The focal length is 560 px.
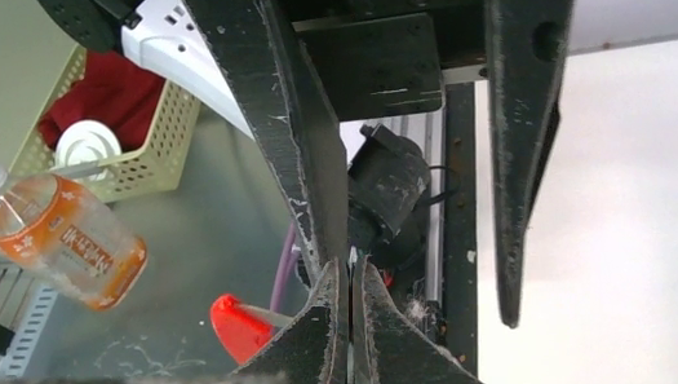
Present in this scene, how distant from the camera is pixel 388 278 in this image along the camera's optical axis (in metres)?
0.53

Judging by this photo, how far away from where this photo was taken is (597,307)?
46.0 centimetres

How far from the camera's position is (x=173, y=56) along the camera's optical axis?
0.42 meters

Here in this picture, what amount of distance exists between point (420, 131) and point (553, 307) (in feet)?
0.84

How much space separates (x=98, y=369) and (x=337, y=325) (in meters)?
0.58

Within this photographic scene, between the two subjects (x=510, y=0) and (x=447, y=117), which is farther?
(x=447, y=117)

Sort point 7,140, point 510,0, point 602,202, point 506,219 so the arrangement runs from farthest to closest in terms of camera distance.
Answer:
point 7,140 → point 602,202 → point 506,219 → point 510,0

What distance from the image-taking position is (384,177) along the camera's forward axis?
0.44 meters

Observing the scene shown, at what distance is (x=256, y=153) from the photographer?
0.71 metres

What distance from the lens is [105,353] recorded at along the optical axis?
599 millimetres

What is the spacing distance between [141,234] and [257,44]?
0.60 meters

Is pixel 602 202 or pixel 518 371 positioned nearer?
pixel 518 371

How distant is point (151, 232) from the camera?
691mm

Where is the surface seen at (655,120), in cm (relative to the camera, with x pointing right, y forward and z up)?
(32.0, 55.1, 7.2)

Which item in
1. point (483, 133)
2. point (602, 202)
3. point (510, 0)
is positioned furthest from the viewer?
point (483, 133)

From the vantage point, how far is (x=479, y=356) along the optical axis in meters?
0.47

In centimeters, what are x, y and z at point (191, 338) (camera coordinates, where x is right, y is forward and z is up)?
(-15.2, 57.5, -15.1)

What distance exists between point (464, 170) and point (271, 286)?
0.24 metres

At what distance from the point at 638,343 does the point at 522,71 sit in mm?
387

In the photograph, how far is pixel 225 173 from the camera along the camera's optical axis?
71.0cm

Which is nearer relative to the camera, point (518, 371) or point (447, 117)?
point (518, 371)

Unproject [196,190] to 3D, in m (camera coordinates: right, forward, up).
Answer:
(-0.179, 0.710, 0.001)

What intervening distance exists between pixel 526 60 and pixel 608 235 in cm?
42.0
